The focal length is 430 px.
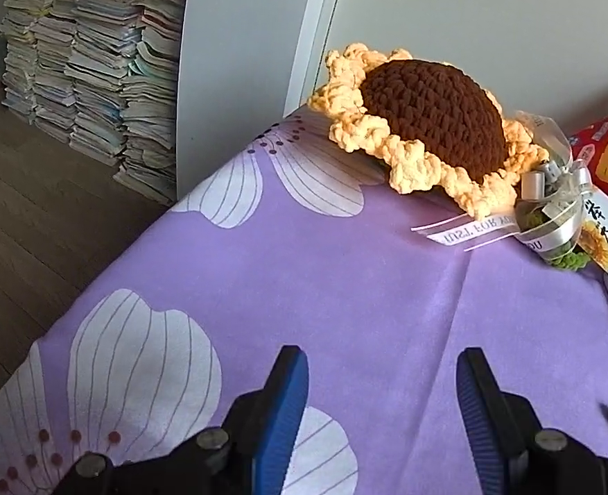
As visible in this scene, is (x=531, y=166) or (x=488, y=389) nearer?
(x=488, y=389)

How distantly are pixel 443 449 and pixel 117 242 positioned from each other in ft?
2.98

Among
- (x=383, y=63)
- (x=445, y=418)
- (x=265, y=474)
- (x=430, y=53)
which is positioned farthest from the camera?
(x=430, y=53)

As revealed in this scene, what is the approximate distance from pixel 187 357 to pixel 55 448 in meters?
0.08

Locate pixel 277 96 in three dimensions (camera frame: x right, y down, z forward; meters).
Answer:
(-0.049, -0.245, 0.667)

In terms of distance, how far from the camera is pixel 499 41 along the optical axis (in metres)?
0.52

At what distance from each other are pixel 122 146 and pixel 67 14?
0.40 meters

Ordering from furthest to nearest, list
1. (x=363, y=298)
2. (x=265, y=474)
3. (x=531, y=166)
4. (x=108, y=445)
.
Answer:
(x=531, y=166)
(x=363, y=298)
(x=108, y=445)
(x=265, y=474)

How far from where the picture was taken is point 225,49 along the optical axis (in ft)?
2.14

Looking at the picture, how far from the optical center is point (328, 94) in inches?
11.98

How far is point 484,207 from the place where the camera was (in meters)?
0.26

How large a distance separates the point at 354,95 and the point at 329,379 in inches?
8.28

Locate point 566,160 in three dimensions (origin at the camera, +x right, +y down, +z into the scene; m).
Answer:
(0.208, -0.072, 0.292)

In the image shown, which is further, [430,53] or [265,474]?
[430,53]

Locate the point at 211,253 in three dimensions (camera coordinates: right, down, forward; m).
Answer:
(-0.054, 0.003, 0.243)

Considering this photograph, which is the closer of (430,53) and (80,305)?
(80,305)

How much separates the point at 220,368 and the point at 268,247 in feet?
0.28

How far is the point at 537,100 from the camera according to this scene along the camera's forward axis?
1.780 ft

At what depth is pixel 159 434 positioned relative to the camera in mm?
163

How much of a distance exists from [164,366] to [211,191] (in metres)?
0.13

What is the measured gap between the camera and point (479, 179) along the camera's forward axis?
293 mm

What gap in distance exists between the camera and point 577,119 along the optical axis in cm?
52.6

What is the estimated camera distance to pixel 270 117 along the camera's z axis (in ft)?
2.29
